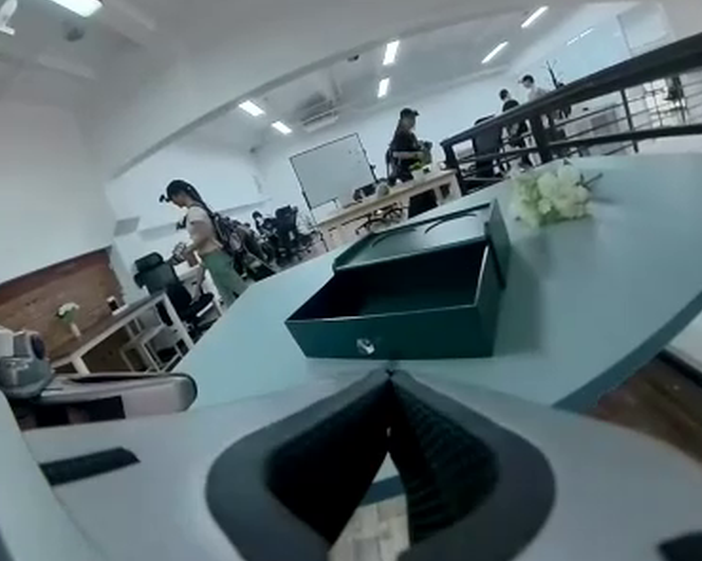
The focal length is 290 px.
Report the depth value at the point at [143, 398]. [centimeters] 15.9cm
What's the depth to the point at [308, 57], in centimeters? 211.5cm
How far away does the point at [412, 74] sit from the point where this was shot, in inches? 166.6in
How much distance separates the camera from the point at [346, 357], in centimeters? 32.5cm
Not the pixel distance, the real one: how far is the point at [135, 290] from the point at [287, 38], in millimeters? 3086mm
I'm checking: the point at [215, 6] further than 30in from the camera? yep
